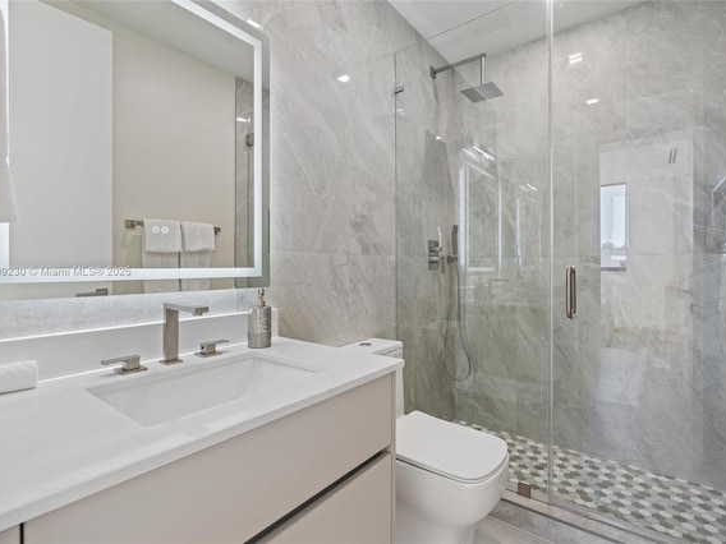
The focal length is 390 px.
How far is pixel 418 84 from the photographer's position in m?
2.29

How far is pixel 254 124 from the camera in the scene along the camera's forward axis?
139 centimetres

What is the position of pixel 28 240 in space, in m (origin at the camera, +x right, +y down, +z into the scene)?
(-0.77, -0.07, 0.92)

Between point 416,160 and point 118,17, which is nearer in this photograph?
point 118,17

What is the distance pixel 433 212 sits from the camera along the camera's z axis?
2.31 meters

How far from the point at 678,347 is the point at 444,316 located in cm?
117

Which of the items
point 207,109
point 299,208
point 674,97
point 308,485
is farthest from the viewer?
point 674,97

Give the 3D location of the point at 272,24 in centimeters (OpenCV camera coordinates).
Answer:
(-34, -93, 147)

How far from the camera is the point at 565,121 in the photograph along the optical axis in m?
1.97

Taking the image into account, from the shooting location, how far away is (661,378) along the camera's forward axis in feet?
6.17

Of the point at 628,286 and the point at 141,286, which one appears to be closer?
the point at 141,286

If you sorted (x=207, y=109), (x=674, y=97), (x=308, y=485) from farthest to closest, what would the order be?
(x=674, y=97), (x=207, y=109), (x=308, y=485)

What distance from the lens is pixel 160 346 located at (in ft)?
3.55

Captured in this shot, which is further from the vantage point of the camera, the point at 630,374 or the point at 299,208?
the point at 630,374

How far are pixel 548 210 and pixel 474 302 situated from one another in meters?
0.66

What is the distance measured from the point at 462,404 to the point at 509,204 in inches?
48.1

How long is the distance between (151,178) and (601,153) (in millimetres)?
2068

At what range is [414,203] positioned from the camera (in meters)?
2.26

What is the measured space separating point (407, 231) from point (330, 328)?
81cm

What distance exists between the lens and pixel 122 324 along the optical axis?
1043 millimetres

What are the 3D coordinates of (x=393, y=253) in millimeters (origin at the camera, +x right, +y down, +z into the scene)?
(170, -103, 2140)

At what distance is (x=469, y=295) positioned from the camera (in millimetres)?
2309

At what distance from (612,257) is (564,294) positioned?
317mm
